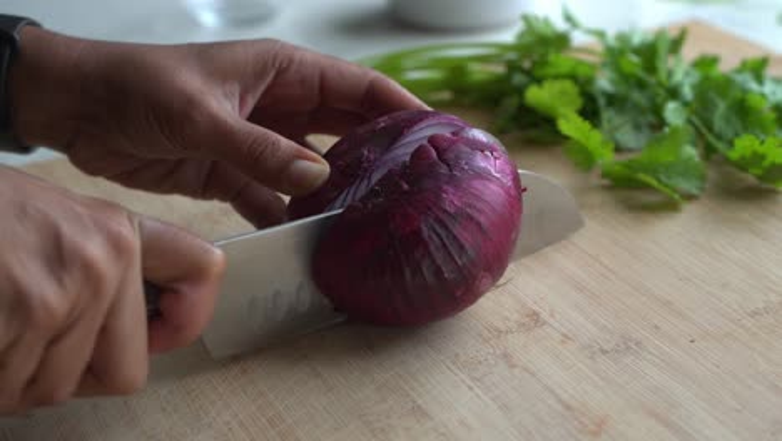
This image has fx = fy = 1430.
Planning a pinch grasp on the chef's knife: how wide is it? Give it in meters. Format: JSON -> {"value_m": 0.043}
